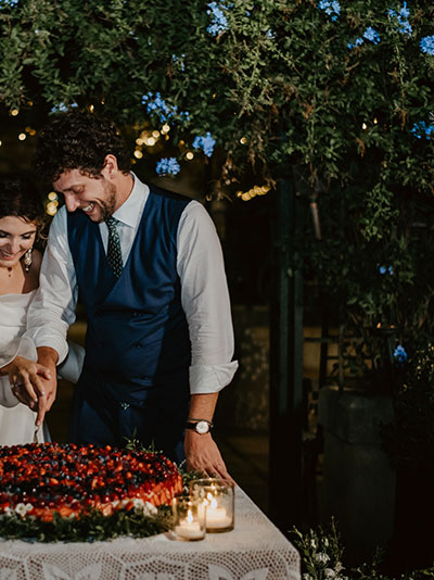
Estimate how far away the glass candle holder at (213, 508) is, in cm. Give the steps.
Opposite edges: (211, 477), (211, 532)
True size ≈ 14.5 cm
Size in pixels = 532 − 477 = 55 px
Focal length ≈ 930 px
Depth = focal length × true size / size in pixels = 930 × 14.5 / 55 = 245.2 cm
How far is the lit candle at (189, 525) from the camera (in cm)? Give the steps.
Opposite edges: (173, 528), (205, 528)
True size ≈ 8.1 cm
Size in pixels = 205 − 173 = 32 px
Depth = focal length × true size / size in pixels = 930 × 8.1 / 32 = 235.4 cm
